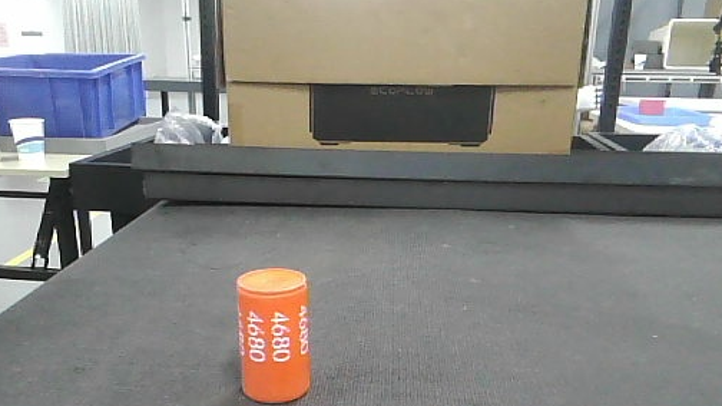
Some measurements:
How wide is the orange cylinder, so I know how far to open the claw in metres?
0.04 metres

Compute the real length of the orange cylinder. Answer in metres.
0.09 metres

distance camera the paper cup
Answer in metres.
1.50 metres

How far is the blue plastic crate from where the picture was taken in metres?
1.58 metres

